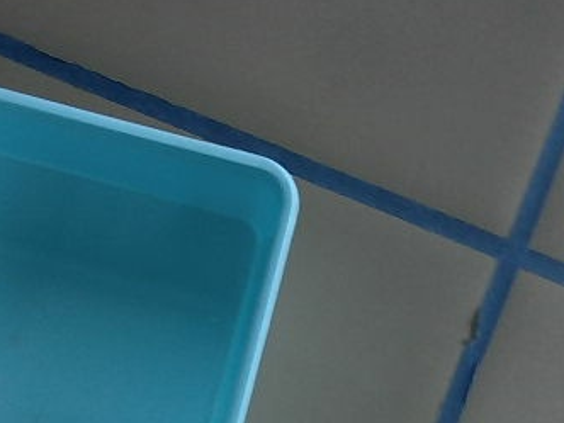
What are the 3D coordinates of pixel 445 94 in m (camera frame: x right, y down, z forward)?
(0.076, -0.054, 0.375)

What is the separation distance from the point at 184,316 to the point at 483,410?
14.4 cm

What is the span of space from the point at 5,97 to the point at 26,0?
132mm

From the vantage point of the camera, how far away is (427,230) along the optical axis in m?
0.366

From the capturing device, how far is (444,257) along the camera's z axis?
1.197 ft

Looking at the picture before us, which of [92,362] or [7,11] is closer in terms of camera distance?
[92,362]

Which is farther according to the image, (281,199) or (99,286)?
(99,286)

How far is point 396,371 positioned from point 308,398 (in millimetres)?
43

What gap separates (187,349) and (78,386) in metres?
0.052

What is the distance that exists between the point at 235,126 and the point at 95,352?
0.122 metres

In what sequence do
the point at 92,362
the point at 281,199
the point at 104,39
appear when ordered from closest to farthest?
1. the point at 281,199
2. the point at 92,362
3. the point at 104,39

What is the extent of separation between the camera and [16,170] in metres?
0.360

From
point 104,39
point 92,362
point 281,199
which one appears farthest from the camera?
point 104,39

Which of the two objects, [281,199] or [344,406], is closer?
[281,199]

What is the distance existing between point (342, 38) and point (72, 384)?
7.98 inches

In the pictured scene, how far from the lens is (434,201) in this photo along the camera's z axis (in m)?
0.368

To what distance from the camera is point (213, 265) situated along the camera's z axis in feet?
1.171

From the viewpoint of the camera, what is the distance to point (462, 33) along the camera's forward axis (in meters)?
0.378

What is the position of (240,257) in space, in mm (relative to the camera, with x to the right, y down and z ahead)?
(-19, 21, 358)

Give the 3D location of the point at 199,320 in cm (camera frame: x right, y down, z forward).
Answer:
(-3.7, 4.9, 35.3)

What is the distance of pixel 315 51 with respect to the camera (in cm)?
37.5

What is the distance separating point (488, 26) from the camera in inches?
14.93

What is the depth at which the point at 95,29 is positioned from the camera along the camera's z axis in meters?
0.374
